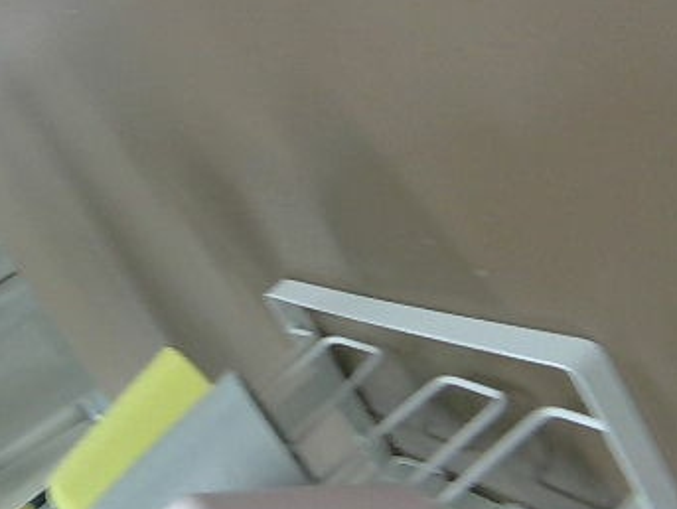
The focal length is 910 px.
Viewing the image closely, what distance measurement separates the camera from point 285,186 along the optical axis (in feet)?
1.400

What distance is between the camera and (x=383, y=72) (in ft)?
0.999

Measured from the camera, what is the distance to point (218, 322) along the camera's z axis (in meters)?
0.675

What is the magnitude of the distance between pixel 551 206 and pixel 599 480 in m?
0.143

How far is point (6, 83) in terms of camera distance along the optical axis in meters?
0.736

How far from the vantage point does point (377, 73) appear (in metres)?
0.308

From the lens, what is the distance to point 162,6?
406 millimetres

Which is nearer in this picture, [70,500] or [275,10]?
[275,10]

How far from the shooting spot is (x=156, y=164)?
0.556 meters

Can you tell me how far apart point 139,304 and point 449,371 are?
0.507 meters

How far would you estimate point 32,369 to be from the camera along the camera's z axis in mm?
2064

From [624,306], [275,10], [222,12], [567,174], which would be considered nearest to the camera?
[567,174]

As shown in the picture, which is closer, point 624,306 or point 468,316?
point 624,306

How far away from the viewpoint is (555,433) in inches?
14.89

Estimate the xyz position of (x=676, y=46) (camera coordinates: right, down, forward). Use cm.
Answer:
(7.6, -4.7, 21.0)

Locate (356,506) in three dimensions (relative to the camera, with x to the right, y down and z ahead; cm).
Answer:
(0.5, 8.0, 30.1)

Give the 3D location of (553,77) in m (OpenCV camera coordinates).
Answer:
(0.057, -0.047, 0.246)

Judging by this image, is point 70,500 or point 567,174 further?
point 70,500

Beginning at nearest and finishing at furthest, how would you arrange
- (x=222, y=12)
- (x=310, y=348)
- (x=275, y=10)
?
1. (x=275, y=10)
2. (x=222, y=12)
3. (x=310, y=348)

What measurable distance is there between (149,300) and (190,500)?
1.791 ft

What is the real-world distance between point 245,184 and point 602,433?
20.7 centimetres

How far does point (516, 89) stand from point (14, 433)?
205.4 cm

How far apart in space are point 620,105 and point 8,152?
79.5cm
